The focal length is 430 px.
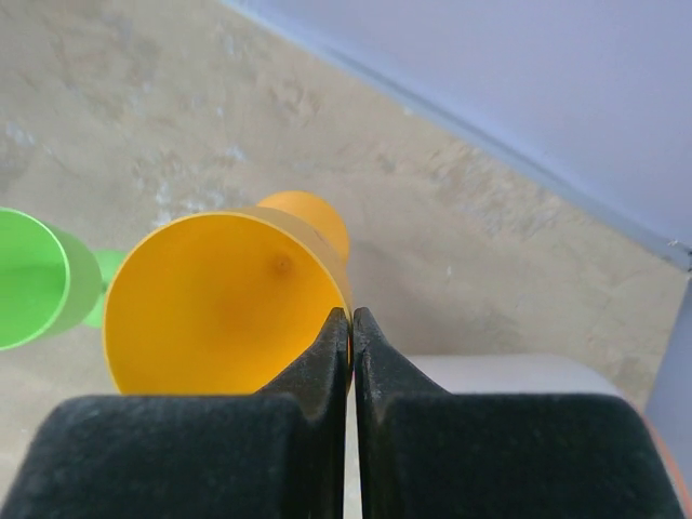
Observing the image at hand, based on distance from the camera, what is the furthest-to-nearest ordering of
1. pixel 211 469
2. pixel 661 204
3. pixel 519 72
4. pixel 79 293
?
pixel 661 204 > pixel 519 72 > pixel 79 293 > pixel 211 469

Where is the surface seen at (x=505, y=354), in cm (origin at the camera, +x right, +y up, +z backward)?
(16.9, -9.9, -47.1)

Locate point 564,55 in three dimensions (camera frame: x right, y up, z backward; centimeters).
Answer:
(18.1, 17.9, -35.9)

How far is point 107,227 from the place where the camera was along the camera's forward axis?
41.2cm

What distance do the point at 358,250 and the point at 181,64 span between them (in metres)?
0.269

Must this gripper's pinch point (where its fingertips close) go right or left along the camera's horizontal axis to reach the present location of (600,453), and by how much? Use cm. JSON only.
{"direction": "right", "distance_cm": 1.9}

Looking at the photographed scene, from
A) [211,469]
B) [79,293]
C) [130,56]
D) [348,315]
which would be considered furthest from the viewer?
[130,56]

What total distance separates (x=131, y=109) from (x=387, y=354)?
440 mm

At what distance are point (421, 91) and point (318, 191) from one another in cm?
16.7

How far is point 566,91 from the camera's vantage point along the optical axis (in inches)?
15.54

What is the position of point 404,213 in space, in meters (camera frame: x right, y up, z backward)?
(0.057, 0.057, -0.467)

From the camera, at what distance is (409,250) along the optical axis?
0.463 metres

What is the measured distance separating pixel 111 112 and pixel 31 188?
105 mm

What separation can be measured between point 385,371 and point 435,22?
39.1cm

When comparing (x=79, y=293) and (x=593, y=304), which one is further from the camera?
(x=593, y=304)

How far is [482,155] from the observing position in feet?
1.608

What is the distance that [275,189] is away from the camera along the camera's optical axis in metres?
0.444

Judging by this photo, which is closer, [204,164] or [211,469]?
[211,469]

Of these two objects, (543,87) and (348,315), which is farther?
(543,87)

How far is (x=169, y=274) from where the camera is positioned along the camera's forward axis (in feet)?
0.506

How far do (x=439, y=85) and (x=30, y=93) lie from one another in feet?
1.362

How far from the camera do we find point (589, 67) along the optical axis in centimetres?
36.0

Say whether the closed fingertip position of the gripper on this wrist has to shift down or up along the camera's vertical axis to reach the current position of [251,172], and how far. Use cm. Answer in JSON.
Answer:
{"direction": "up", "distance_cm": 11.2}

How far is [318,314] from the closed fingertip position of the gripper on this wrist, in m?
0.040

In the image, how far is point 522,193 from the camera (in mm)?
495

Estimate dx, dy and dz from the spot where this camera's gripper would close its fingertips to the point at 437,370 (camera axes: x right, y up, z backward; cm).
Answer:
(5.6, -5.2, -12.5)

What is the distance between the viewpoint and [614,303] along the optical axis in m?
0.502
